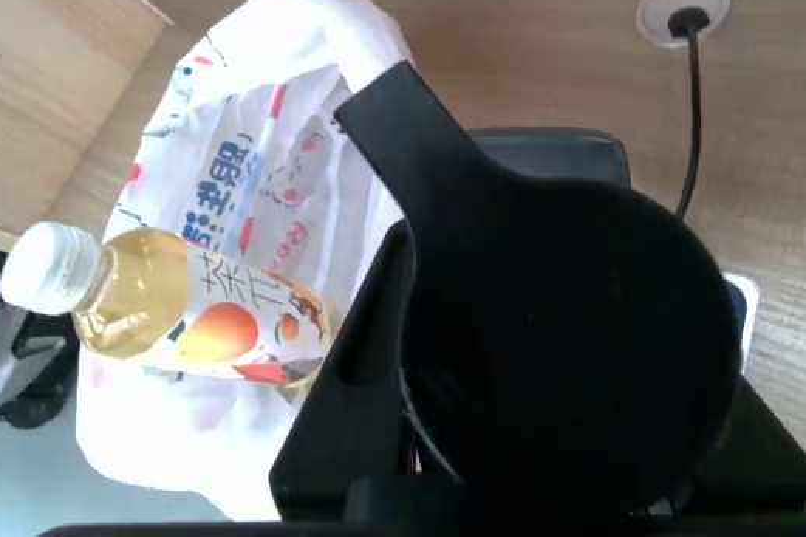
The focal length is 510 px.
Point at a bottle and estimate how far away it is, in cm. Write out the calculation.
Position in the image: (166, 297)
Opposite edges: (155, 366), (181, 237)
Span in the image = √((181 − 155)² + (366 − 237)²) = 132 px
True span ≈ 6.8 cm
Distance from the camera = focal length × true span ÷ span in the image = 510 × 6.8 ÷ 132 = 26.3 cm
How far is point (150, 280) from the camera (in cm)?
24.3
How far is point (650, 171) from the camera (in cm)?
31.2
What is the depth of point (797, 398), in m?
0.240
